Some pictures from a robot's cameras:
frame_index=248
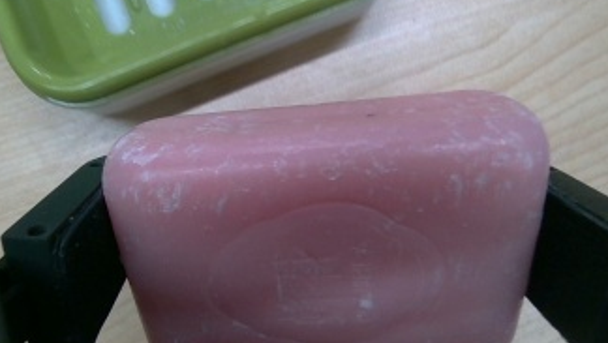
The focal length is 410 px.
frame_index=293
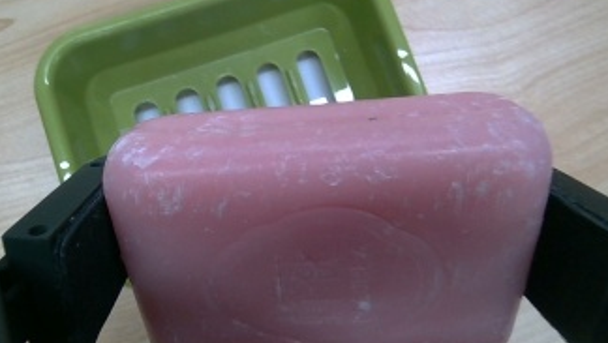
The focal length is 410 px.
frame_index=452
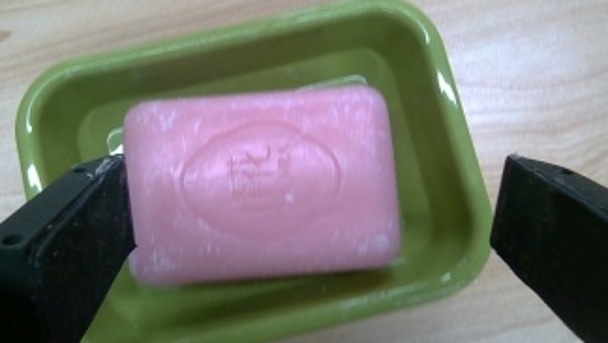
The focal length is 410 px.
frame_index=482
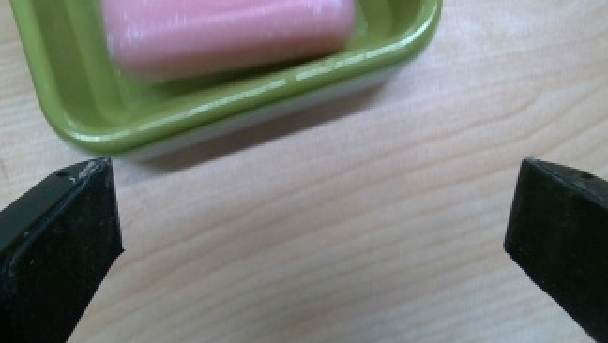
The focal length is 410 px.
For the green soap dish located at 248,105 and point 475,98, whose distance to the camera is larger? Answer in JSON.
{"value": "point 475,98"}
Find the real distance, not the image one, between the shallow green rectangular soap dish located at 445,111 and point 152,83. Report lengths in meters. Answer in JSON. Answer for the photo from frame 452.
{"value_m": 0.090}
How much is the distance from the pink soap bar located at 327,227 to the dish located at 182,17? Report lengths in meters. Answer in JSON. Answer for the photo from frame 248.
{"value_m": 0.113}
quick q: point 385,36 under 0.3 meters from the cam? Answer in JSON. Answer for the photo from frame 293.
{"value": true}
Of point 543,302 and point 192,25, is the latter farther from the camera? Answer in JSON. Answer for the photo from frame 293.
{"value": true}
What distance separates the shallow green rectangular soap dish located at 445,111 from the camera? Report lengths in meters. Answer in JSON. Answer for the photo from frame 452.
{"value_m": 0.122}
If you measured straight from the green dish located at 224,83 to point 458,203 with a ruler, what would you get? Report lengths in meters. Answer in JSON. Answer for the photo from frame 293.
{"value_m": 0.117}
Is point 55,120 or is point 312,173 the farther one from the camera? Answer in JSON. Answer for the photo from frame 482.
{"value": "point 312,173"}
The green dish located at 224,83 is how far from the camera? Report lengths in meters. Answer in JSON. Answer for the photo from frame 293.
{"value_m": 0.162}
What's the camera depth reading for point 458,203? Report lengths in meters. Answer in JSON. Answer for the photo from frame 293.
{"value_m": 0.070}
